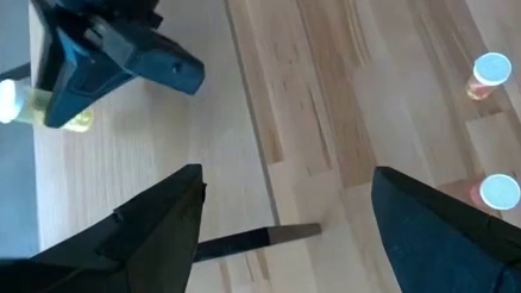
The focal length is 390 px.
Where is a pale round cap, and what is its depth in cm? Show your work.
Location: (491, 70)
Opposite edges: (492, 53), (492, 85)
Apparent size = 85 − 53 = 32 px
Physical size ≈ 2.6 cm
Distance = focal length × physical size / apparent size = 390 × 2.6 / 32 = 31.7 cm
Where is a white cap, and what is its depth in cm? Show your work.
Location: (500, 187)
Opposite edges: (500, 174), (500, 210)
Apparent size = 210 − 174 = 36 px
Physical size ≈ 2.7 cm
Distance = focal length × physical size / apparent size = 390 × 2.7 / 36 = 29.2 cm
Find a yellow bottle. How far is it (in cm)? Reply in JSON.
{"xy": [18, 101], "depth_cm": 25.6}
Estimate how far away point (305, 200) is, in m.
0.39
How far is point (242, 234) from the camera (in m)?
0.22
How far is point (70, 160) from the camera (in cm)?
31.6
